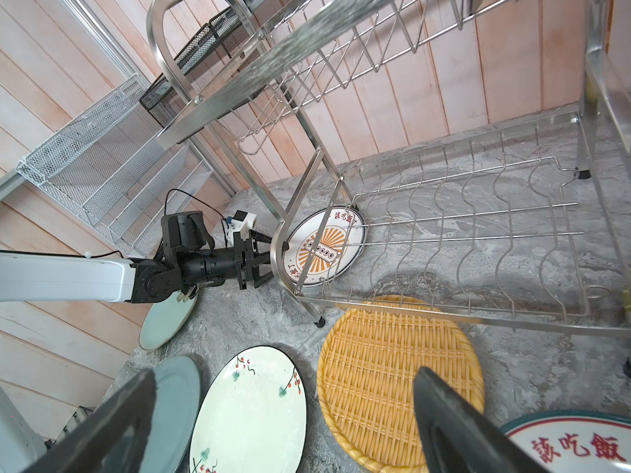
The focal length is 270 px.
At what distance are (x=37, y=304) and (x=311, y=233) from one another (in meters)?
0.66

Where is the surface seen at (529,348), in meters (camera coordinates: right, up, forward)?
(0.207, -0.102, 0.290)

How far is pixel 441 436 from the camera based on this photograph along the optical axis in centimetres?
8.7

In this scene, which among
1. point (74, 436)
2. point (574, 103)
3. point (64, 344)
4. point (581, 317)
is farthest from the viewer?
point (64, 344)

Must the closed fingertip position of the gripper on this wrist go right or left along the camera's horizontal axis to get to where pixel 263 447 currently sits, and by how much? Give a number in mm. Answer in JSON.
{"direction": "left", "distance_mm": 55}

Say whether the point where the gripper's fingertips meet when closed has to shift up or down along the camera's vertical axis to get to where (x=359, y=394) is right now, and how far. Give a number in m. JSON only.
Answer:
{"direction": "down", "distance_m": 0.123}

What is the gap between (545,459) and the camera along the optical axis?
0.765 ft

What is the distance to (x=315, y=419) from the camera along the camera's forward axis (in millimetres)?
336

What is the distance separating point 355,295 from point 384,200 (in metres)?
0.20

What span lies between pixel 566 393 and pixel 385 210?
0.31 m

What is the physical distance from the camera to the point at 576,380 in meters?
0.26

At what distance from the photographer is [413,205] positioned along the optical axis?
481mm

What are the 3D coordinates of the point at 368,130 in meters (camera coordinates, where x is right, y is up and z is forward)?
(0.118, 0.230, 0.629)

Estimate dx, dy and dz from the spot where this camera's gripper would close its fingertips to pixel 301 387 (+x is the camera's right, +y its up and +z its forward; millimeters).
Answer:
(-8, -137, 256)

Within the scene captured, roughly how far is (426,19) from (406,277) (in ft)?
1.31

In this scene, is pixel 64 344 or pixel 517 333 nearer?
pixel 517 333

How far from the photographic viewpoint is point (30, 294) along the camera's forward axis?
0.29 m

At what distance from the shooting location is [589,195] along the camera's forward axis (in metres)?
0.36

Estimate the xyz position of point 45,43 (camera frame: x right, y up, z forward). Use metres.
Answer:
(-0.660, 0.443, 0.562)

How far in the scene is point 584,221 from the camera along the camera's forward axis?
342 mm

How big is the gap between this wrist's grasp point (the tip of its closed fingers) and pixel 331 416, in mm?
259

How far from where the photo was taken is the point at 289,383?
1.206 ft

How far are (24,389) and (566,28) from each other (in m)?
1.18

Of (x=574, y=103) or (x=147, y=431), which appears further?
(x=574, y=103)

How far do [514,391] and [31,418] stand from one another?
2.988 feet

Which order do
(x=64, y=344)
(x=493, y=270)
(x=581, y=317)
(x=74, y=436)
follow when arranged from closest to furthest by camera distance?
(x=74, y=436) → (x=581, y=317) → (x=493, y=270) → (x=64, y=344)

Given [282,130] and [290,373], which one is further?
[282,130]
